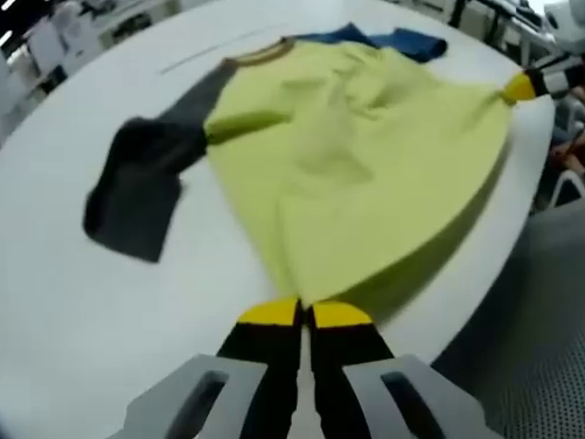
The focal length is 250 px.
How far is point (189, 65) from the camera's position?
363 millimetres

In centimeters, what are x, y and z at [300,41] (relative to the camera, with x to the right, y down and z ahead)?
(1.2, -30.3, 34.6)

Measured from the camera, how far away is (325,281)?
0.13m

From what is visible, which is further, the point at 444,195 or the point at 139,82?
the point at 139,82

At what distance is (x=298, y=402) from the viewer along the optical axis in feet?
0.45

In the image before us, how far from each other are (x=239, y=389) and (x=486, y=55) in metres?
0.70

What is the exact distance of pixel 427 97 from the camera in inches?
9.58

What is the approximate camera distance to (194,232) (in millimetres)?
204

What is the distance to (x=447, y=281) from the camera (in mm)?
163

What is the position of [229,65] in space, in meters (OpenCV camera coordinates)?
(-0.103, -0.239, 0.328)

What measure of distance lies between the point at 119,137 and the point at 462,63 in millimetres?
574

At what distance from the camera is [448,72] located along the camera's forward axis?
0.989 ft

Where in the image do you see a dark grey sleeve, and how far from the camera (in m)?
(140, 182), 0.219 m

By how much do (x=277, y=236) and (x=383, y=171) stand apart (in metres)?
0.11

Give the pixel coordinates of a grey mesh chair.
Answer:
(572, 315)

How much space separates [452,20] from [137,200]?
107.6cm

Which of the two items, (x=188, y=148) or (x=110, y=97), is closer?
(x=188, y=148)

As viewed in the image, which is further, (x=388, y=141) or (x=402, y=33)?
(x=402, y=33)

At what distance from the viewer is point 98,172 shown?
25.6cm
